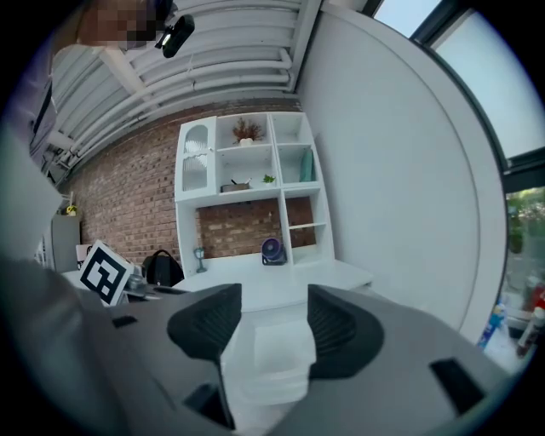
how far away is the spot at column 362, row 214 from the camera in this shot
65.3 centimetres
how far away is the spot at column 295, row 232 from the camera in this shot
110.3 centimetres
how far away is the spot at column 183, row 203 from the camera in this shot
76.3 centimetres
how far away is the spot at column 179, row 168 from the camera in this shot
72.4 centimetres
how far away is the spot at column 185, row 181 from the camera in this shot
73.4 centimetres
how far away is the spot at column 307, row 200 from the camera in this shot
110.8 centimetres
